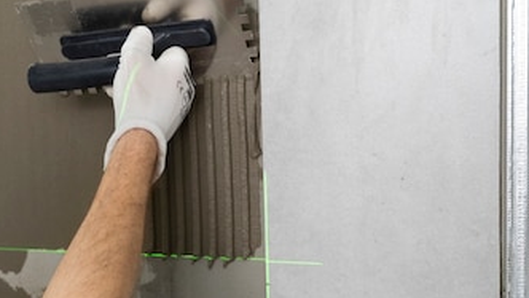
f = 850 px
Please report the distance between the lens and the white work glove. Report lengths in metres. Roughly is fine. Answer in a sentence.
In camera coordinates, the white work glove has a depth of 0.90 m.
